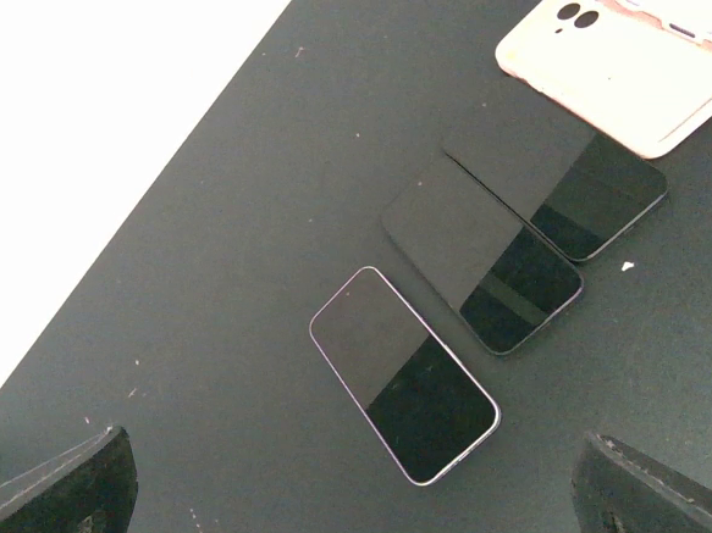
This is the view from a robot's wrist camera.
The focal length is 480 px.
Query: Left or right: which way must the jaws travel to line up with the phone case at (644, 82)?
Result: Right, I think.
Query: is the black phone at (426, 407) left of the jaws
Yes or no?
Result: no
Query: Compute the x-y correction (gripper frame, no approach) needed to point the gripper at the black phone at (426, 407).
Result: Go 0.045 meters right and 0.123 meters down.
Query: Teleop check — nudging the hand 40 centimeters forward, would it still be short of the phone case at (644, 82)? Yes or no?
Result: no
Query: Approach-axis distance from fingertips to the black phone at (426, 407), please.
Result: Around 0.171 meters forward.
